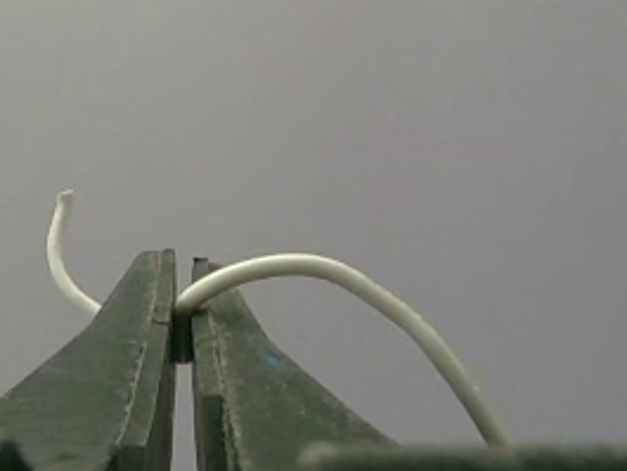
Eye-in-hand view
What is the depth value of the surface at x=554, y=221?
I'd estimate 711 millimetres.
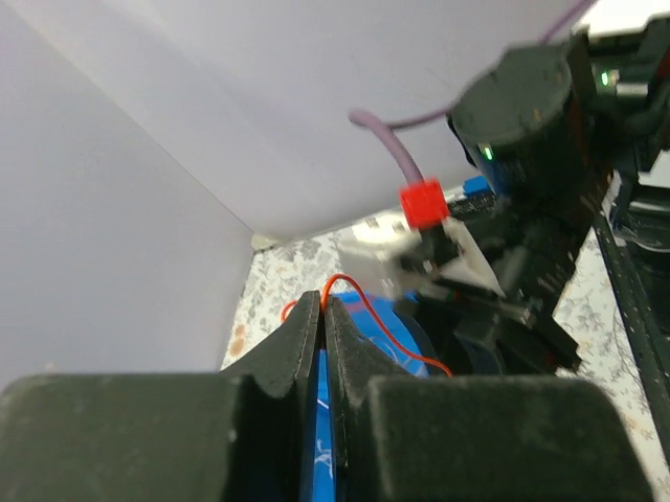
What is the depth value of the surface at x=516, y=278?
I'd estimate 223 millimetres.
